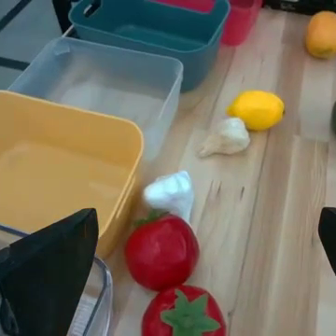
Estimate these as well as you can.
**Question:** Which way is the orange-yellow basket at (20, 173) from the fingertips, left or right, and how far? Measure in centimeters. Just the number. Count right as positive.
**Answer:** -20.5

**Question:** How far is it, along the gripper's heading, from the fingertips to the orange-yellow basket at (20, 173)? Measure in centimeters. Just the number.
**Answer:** 24.2

